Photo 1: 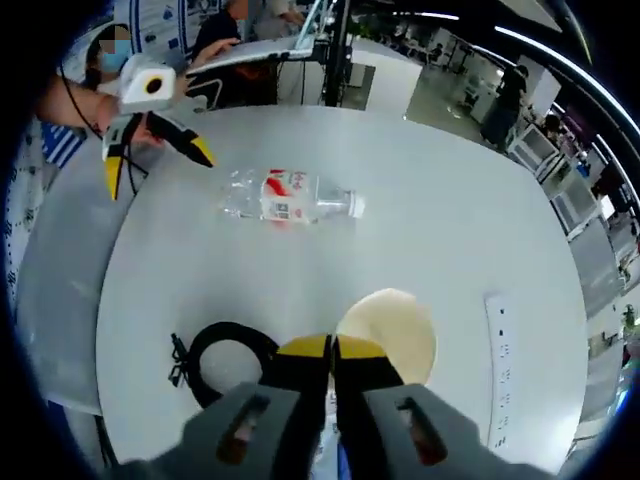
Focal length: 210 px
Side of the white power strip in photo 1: right.
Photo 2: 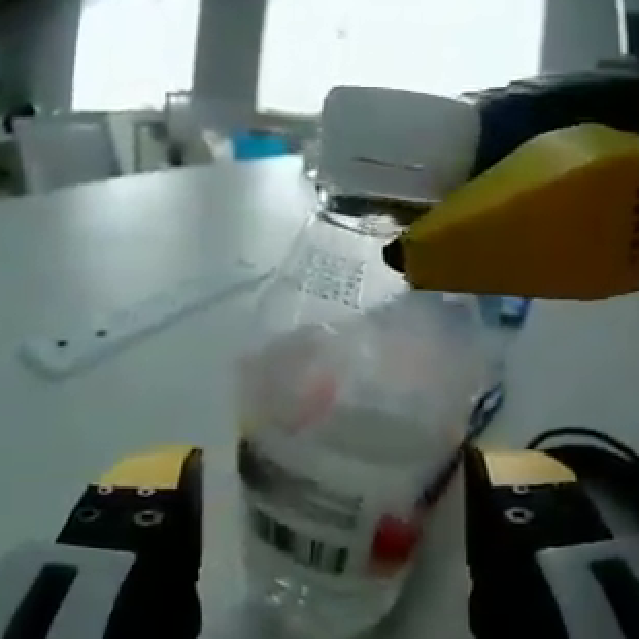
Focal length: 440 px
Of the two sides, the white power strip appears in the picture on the left.
